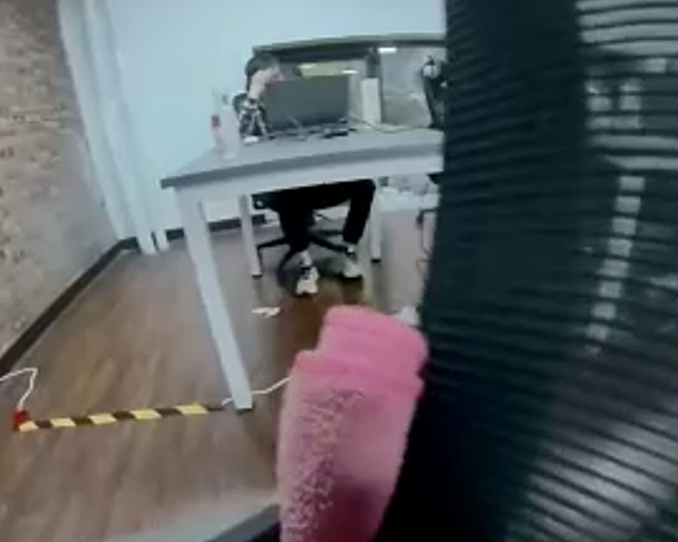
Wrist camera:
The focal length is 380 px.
### What's the as-the-crow-flies distance from the pink cloth located at 339,502 to pixel 16,51?
289 cm

### Looking at this photo, what's the depth of the pink cloth located at 339,502?
7 cm

### From this vantage point, how far off is pixel 346,230?
208 cm

### depth from camera for pixel 429,76
235 cm

### How far away does pixel 16,51 sit from the point where this was shot?
172 cm

### Could you estimate how far pixel 86,238 is from the camera?
242 cm

